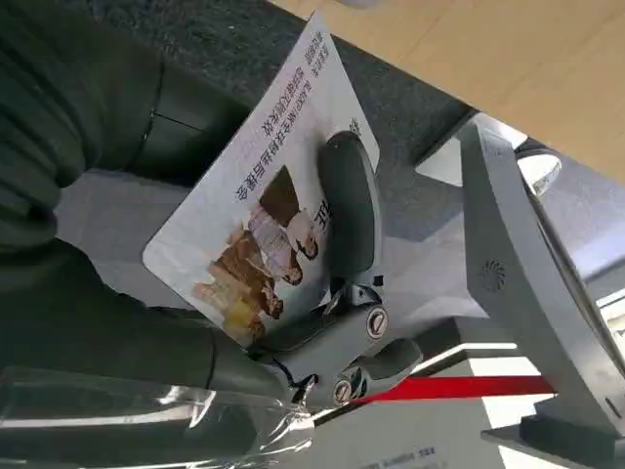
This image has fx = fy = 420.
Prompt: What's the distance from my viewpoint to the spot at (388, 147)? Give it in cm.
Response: 139 centimeters

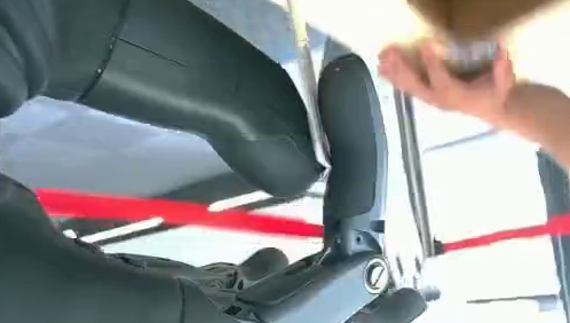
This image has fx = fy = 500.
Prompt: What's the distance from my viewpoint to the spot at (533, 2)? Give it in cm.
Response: 20 centimeters

